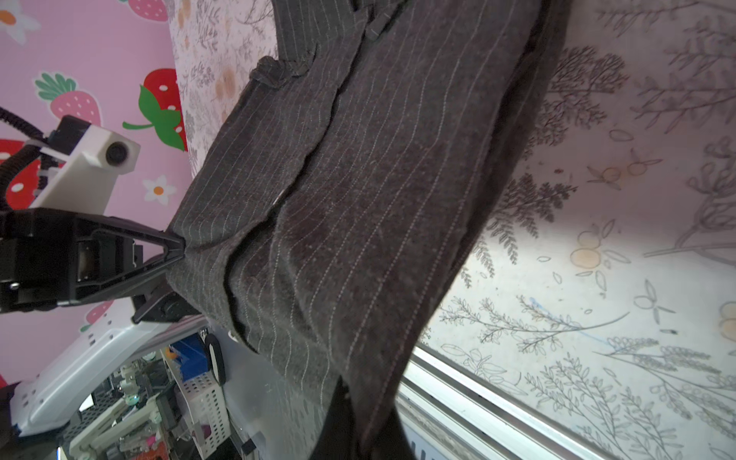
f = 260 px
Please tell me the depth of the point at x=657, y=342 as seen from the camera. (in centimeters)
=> about 13.2 cm
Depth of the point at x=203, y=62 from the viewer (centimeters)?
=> about 43.5 cm
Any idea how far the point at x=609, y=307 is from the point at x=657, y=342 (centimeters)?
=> about 2.3 cm
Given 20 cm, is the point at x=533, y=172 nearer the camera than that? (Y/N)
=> Y
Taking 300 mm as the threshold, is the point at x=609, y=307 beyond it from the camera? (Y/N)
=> N
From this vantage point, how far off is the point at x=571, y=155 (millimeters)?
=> about 141 mm
